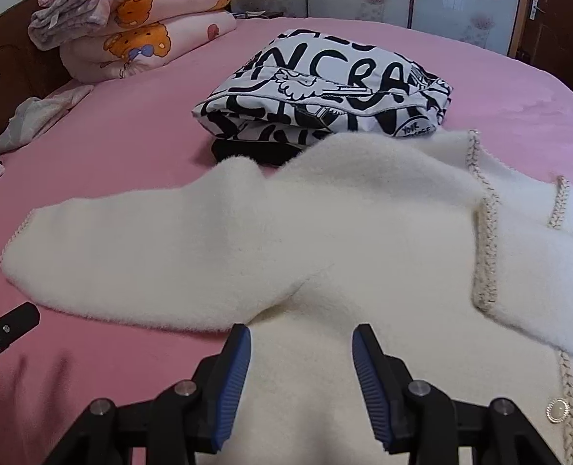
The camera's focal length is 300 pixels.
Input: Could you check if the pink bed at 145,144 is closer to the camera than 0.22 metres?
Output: No.
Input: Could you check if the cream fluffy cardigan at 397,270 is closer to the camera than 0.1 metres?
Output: No.
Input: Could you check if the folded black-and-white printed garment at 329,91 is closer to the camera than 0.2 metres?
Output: No.
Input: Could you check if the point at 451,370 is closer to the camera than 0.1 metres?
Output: No.
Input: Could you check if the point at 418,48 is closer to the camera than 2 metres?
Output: Yes.
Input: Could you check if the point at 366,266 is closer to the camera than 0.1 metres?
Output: No.
